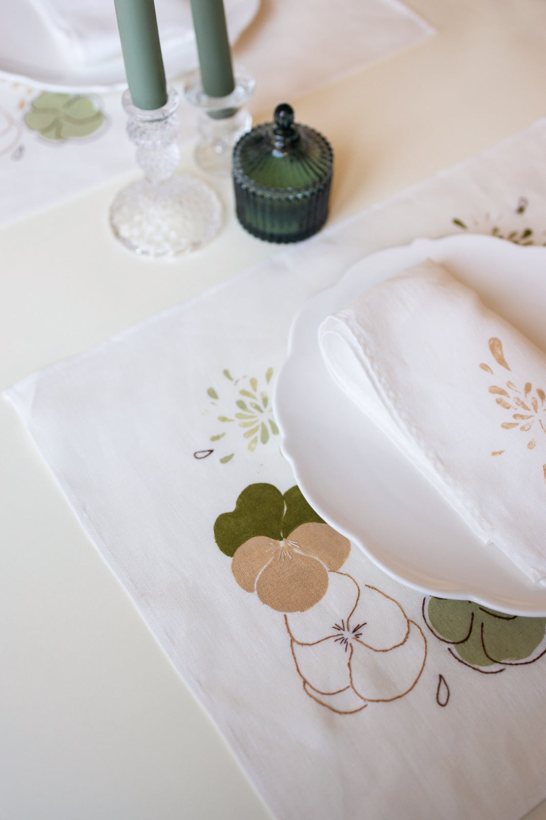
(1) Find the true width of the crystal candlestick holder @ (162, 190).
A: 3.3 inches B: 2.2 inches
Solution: B
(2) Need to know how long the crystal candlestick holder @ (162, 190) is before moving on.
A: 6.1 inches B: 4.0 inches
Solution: B
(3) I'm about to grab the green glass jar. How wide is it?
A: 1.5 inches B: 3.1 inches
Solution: B
